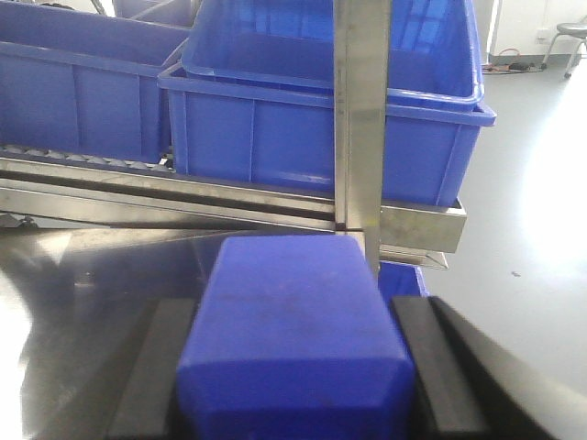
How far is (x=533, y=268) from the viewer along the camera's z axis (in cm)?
173.3

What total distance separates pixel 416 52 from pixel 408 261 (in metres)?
0.43

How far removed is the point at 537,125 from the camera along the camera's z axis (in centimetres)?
308.8

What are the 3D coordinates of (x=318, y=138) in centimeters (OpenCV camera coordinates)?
(3.8, -9.6, 66.6)

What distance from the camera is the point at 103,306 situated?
51.6 centimetres

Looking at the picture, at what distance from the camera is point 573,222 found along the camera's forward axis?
2.01 metres

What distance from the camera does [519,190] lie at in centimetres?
229.5

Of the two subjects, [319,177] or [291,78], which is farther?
[319,177]

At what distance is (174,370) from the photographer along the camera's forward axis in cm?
8.4

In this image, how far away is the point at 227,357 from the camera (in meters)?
0.08

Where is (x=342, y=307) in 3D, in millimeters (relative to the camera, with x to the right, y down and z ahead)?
(10, 21, 93)

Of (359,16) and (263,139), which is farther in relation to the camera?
(263,139)

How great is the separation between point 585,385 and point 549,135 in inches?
81.72

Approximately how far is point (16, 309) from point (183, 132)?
0.31 m

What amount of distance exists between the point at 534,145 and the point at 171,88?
8.897 feet

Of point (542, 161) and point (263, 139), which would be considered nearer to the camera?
point (263, 139)

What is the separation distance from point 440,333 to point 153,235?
0.60 m

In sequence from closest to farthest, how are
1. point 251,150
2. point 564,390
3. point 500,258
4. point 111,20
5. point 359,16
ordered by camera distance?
point 564,390 → point 359,16 → point 251,150 → point 111,20 → point 500,258

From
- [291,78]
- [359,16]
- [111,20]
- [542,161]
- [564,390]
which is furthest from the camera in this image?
[542,161]

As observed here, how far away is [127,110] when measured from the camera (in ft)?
2.37

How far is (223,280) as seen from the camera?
0.342 feet

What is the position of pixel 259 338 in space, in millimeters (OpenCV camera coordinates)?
(-6, 25, 84)

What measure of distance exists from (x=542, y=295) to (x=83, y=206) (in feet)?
5.00
